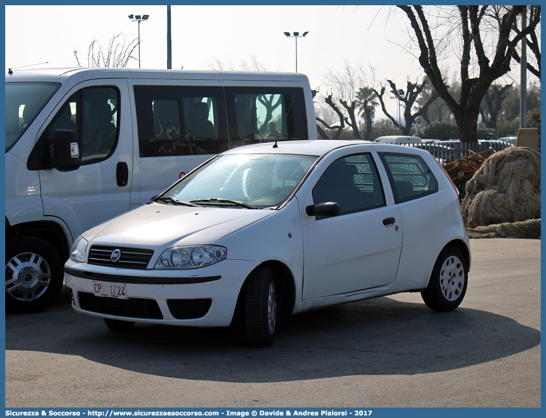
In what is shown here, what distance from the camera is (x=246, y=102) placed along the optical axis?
8.64 meters

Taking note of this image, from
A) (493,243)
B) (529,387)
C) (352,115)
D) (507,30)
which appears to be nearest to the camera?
(529,387)

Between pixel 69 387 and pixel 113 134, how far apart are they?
359 centimetres

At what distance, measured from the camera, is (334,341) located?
5.92m

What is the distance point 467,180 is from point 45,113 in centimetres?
1284

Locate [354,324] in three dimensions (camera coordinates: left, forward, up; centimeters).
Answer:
(-76, 662, -108)

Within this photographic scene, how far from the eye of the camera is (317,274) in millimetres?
5938

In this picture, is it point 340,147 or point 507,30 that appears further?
point 507,30

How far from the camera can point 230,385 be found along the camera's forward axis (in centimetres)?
462

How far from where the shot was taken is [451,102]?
26.0 m

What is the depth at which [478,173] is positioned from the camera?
15758 mm

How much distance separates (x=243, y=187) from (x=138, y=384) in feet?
7.25

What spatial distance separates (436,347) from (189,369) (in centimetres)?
203

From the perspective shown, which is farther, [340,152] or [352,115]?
[352,115]

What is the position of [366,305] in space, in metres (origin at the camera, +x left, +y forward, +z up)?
(-1.01, 7.62, -1.03)

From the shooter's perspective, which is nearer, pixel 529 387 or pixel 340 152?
pixel 529 387

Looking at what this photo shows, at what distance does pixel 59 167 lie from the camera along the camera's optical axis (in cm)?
712

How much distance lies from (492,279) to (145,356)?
5.29 meters

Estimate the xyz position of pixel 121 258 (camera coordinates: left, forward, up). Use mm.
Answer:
(1171, 5473, -381)

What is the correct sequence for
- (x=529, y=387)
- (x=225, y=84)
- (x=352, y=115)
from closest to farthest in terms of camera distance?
(x=529, y=387), (x=225, y=84), (x=352, y=115)

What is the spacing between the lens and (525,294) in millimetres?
8023

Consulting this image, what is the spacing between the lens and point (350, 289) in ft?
20.5

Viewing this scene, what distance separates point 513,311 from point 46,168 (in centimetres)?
489
